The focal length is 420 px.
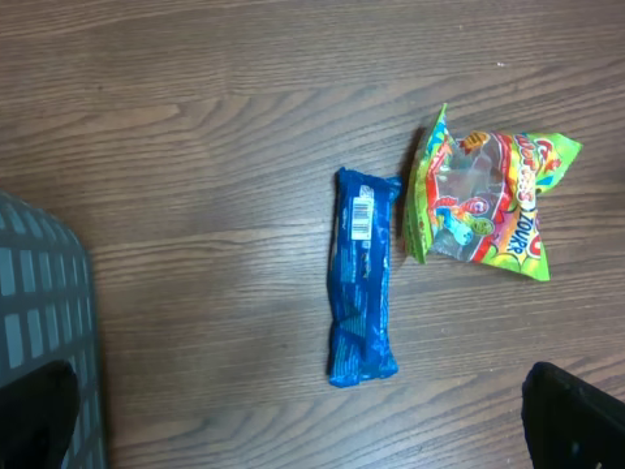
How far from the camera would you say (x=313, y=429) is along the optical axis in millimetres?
378

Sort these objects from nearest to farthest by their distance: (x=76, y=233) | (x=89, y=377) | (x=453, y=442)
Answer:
(x=89, y=377) < (x=76, y=233) < (x=453, y=442)

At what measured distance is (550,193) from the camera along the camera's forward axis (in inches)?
16.29

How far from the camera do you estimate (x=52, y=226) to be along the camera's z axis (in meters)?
0.294

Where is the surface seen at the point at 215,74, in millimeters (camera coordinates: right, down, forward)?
(-90, -148, 389)

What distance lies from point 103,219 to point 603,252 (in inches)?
18.52

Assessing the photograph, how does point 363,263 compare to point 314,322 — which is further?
point 314,322

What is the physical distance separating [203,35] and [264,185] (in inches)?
6.00

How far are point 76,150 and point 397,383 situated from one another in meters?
0.361

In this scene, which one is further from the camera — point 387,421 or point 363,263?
point 387,421

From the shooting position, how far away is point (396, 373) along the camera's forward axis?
388mm

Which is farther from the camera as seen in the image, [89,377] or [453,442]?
[453,442]

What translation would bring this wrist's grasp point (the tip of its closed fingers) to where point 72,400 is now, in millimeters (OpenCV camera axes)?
(-45, 1, -10)

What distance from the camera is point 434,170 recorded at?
1.210 ft

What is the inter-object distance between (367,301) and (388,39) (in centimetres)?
25.0

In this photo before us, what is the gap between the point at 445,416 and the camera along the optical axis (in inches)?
15.38

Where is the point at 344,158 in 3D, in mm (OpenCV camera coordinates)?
(29, -71, 396)

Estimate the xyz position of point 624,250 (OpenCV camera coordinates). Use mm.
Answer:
(301, 16, 418)

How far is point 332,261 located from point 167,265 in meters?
0.148

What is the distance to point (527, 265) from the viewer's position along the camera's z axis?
377 mm

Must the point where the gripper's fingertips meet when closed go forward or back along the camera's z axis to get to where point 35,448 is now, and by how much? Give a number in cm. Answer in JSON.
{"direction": "back", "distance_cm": 1.7}

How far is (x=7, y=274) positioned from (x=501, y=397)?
404 mm

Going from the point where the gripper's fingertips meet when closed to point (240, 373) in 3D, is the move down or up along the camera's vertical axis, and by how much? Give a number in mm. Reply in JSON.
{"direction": "down", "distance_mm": 90}

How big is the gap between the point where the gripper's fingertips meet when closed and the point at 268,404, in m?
0.306

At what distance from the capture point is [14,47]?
37.2 cm

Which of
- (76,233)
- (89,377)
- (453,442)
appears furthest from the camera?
(453,442)

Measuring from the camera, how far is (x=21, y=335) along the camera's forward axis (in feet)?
0.712
